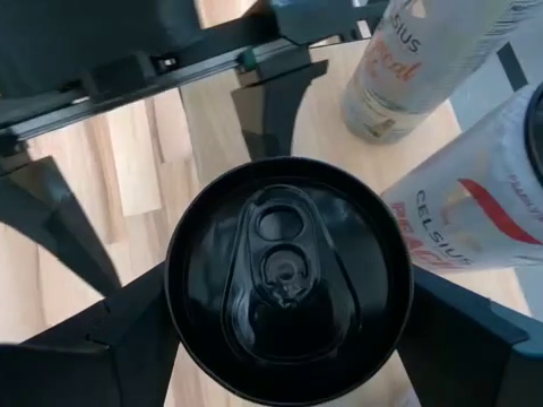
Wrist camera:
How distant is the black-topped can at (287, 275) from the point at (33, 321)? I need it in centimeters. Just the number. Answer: 37.8
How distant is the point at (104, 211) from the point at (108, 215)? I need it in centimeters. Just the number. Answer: 0.6
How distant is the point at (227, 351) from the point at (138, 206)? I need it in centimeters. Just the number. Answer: 34.0
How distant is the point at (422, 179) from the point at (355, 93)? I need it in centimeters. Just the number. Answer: 10.0
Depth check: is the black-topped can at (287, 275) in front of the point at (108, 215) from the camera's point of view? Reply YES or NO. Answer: YES
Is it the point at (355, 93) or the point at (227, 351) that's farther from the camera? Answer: point at (355, 93)
